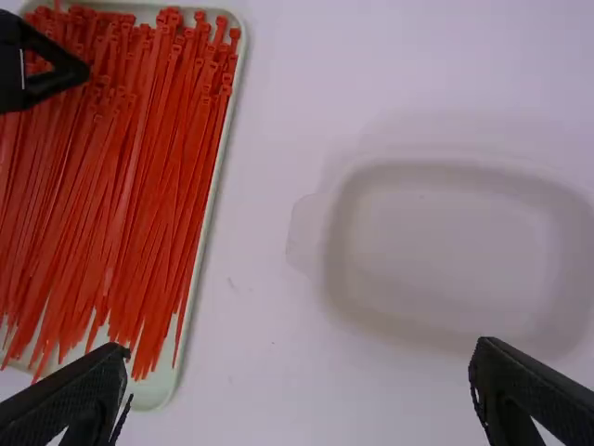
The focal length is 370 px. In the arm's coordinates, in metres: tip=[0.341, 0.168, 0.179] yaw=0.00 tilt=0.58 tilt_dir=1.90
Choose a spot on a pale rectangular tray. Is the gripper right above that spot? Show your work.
Pale rectangular tray: at (153, 392)
Going straight down, the gripper lands at: (354, 292)
Error right in the picture ≈ -0.185 m
Error up in the picture ≈ -0.093 m
Picture right, in the arm's axes = (cos(yaw), sin(yaw)) = (cos(0.00), sin(0.00)) = (1.000, 0.000)
Picture up, in the arm's axes = (-sin(yaw), cos(yaw)) = (0.000, 1.000)
Move = error right × picture right + error up × picture up = -0.185 × (1.000, 0.000) + (-0.093) × (0.000, 1.000) = (-0.185, -0.093) m
Target = tip + move = (0.341, 0.168) + (-0.185, -0.093) = (0.156, 0.075) m
Length of the move = √((-0.185)² + (-0.093)²) = 0.207 m
Lined up (within 0.02 m)? 0.207 ≥ 0.02, so no
